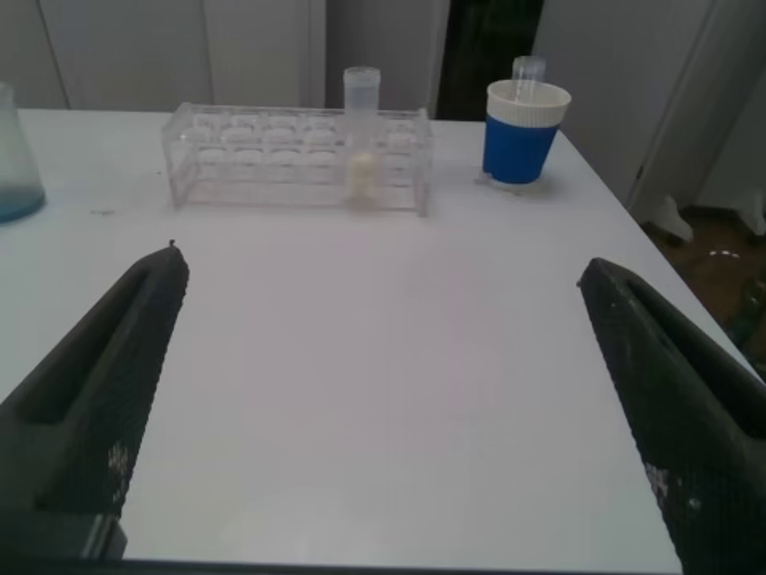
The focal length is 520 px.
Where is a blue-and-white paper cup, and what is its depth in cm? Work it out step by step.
Position in the image: (524, 122)
Edges: (523, 182), (528, 99)
Apparent size = sqrt((528 - 523)^2 + (182 - 99)^2) = 83 px
Actual size: about 8.3 cm
Distance = focal length * actual size / apparent size = 520 * 8.3 / 83 = 52.0 cm
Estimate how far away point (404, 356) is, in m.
0.347
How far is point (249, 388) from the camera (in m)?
0.324
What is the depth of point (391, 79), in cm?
123.9
